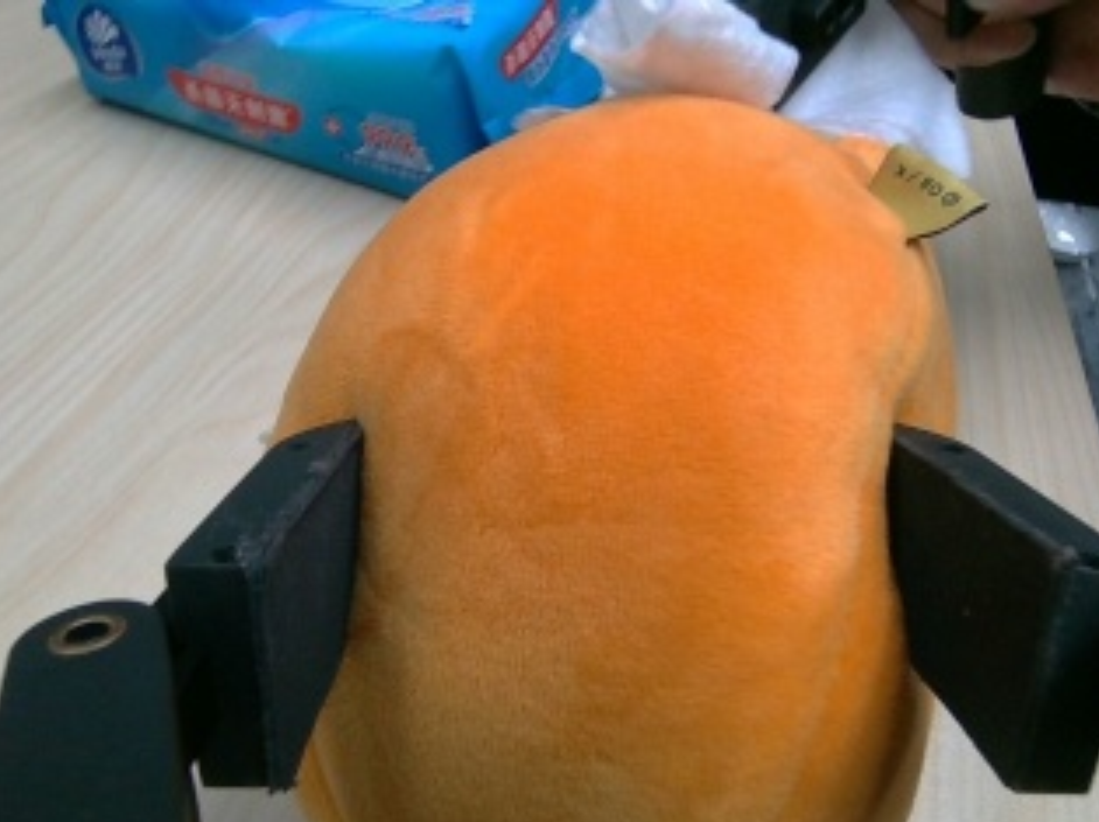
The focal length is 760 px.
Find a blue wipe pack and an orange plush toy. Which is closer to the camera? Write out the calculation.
Blue wipe pack: pixel (369, 89), depth ≈ 25.7 cm
Orange plush toy: pixel (631, 348), depth ≈ 8.0 cm
Comparison: 8.0 < 25.7
Closer: orange plush toy
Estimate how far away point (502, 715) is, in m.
0.075
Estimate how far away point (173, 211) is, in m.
0.276
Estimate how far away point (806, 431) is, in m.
0.077
